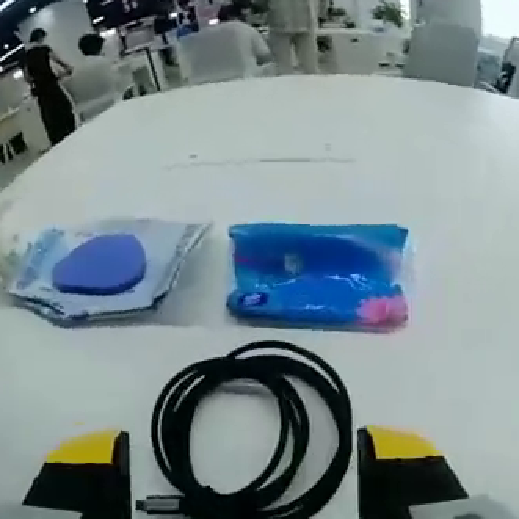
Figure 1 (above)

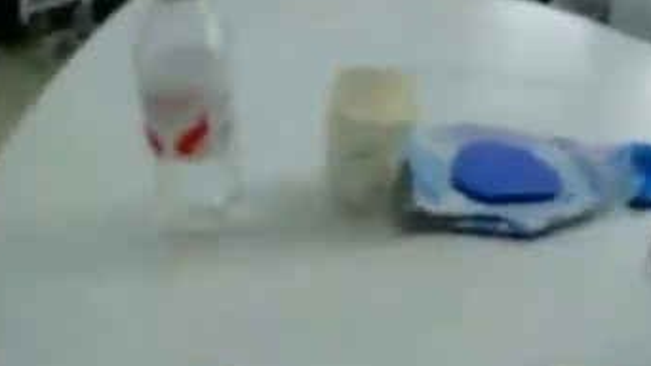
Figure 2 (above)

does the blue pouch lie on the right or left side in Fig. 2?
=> right
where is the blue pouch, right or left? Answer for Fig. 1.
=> left
